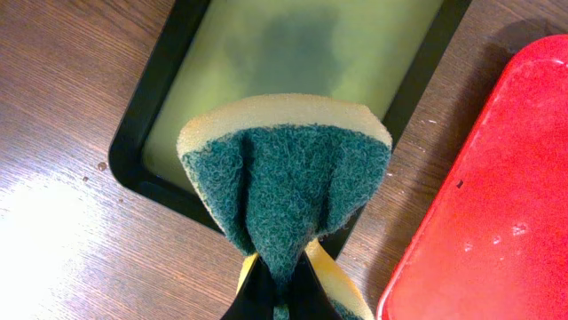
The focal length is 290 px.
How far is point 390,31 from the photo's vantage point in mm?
237

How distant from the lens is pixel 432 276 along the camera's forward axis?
0.255 meters

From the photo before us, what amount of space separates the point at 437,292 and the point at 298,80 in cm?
22.4

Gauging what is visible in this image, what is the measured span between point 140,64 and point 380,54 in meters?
0.202

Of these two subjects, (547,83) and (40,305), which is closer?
(547,83)

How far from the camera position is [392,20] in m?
0.236

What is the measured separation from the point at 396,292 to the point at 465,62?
209 mm

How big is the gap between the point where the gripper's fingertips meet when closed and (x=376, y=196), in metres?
0.176

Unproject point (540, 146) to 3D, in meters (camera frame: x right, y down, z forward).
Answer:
(0.220, -0.013, 0.245)

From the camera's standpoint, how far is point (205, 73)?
23.9 cm

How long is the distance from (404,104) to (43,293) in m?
0.357

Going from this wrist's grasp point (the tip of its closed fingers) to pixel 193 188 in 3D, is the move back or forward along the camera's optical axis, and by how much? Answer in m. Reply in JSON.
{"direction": "forward", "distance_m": 0.152}

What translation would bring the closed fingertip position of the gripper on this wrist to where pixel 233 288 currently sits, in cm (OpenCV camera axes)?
(-4.5, 8.1, 16.4)

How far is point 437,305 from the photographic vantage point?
257 millimetres

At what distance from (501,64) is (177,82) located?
0.274 metres

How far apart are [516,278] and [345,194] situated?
0.280 m

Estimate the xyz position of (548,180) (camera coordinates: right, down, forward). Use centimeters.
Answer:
(22.9, 1.7, 24.8)

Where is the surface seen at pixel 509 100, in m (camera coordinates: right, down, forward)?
(0.192, -0.052, 0.242)

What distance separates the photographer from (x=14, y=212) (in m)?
0.254

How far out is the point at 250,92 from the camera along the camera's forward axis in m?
0.241

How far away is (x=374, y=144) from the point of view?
66 millimetres

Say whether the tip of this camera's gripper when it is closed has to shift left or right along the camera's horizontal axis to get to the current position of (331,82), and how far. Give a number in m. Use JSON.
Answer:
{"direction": "right", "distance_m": 0.040}

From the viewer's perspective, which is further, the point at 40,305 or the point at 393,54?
the point at 40,305

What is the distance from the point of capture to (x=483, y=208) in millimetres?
250
